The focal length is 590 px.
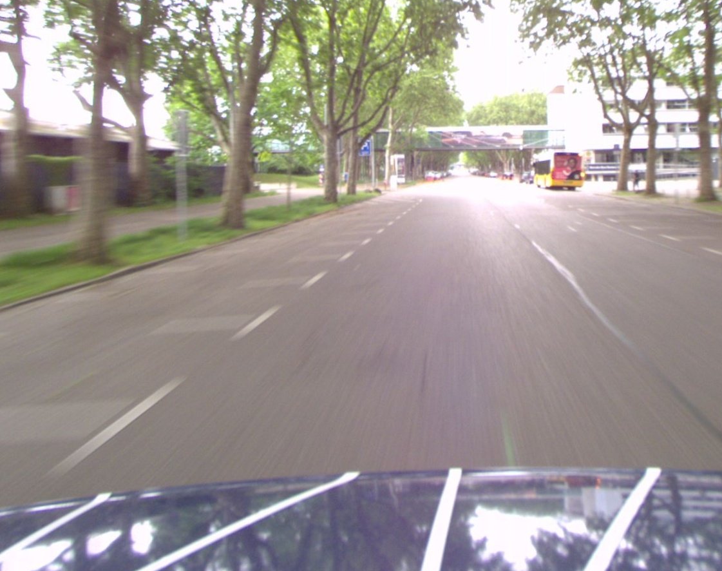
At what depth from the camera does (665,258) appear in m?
10.5

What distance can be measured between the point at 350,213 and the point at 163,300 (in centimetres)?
1833

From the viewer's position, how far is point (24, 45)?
773 inches

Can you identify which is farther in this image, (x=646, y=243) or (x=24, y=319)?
(x=646, y=243)

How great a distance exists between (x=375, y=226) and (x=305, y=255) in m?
5.84

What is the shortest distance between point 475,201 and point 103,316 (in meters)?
23.9

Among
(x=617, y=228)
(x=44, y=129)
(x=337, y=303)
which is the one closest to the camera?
(x=337, y=303)

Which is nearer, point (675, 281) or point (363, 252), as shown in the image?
point (675, 281)

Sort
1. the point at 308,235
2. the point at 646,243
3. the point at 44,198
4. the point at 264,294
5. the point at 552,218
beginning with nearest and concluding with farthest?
1. the point at 264,294
2. the point at 646,243
3. the point at 308,235
4. the point at 552,218
5. the point at 44,198

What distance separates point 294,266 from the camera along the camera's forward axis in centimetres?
1177

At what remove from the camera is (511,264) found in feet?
33.9

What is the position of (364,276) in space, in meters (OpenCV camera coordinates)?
(0.16, -0.18, 9.90)

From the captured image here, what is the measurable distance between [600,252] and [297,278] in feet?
20.1

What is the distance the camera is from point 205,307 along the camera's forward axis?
8698mm

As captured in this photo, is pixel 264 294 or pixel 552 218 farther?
pixel 552 218

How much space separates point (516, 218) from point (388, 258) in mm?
9652

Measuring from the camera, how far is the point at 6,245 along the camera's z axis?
16025 millimetres

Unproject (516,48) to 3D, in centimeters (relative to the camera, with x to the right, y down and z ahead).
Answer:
(955, -1431, 3300)

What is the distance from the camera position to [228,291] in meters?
9.80

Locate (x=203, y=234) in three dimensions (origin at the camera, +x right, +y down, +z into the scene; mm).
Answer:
(-4540, -1623, 18746)

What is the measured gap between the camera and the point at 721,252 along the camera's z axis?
11083 millimetres

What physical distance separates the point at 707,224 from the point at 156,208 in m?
22.5

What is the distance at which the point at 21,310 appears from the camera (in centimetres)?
1000
